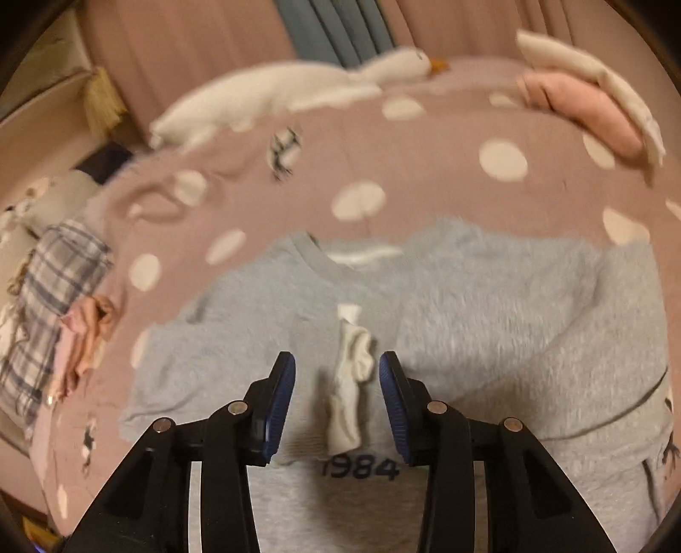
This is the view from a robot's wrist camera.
Of the surface at x=212, y=258 and the surface at x=533, y=349, the camera is farther from the surface at x=212, y=258.
Seen from the camera, the surface at x=151, y=269 lies at a depth of 15 inches.
From the viewpoint of this photo, the surface at x=253, y=165 is 15 inches away.
Between the surface at x=351, y=430 and the surface at x=330, y=341, the one that comes first in depth is the surface at x=351, y=430.
The camera sees the surface at x=300, y=148 at a depth of 14 inches.
The Euclidean distance from the surface at x=300, y=148 to the surface at x=330, y=341 measures 12 inches.
